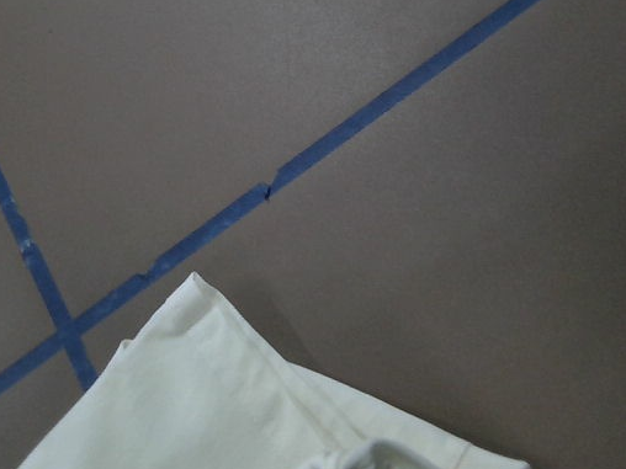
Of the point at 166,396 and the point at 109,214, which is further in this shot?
the point at 109,214

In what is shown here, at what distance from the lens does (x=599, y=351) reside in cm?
23.9

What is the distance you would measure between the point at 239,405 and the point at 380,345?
2.72 inches

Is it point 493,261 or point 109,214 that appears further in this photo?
point 109,214

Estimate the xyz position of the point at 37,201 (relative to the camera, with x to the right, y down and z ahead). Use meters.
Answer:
(-0.158, -0.019, 0.320)

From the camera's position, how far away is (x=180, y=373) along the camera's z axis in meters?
0.269

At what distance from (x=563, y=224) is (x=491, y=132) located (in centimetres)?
5.5

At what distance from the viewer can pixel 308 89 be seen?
304 mm

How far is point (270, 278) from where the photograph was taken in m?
0.276

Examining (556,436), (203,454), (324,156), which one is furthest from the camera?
(324,156)

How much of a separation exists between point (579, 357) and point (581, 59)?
140 millimetres

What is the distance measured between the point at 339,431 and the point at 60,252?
17.6 cm

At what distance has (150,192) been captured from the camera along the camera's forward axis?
0.305 meters

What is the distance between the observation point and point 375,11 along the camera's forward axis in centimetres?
30.9

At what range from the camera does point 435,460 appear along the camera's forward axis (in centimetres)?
23.6

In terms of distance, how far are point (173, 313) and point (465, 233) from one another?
144 millimetres

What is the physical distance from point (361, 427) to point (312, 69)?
183mm

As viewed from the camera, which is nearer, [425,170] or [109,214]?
[425,170]

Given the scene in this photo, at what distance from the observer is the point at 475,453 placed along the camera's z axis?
23.4cm

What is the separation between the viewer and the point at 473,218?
0.265 meters

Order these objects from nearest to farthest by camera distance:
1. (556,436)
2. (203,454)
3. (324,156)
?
(556,436) < (203,454) < (324,156)

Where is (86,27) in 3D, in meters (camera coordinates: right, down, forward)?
(-0.144, -0.132, 0.351)

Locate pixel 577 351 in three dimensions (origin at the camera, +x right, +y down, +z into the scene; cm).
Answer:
(10.7, 4.8, 24.0)
